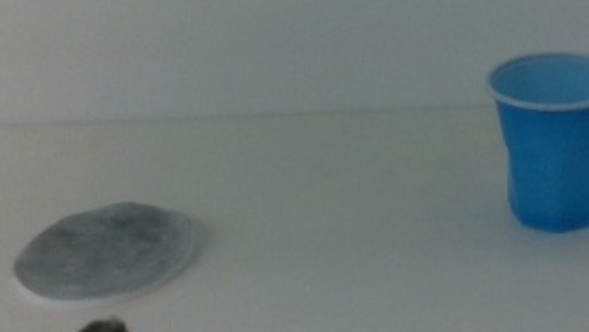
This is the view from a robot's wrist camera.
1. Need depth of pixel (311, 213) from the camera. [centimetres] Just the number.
54.5
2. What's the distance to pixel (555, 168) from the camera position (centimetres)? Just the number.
46.6
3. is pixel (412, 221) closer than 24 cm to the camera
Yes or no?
No.
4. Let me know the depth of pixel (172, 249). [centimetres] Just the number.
51.8
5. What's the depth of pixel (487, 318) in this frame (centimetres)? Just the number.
43.6
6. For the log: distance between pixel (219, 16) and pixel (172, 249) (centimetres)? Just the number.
19.3
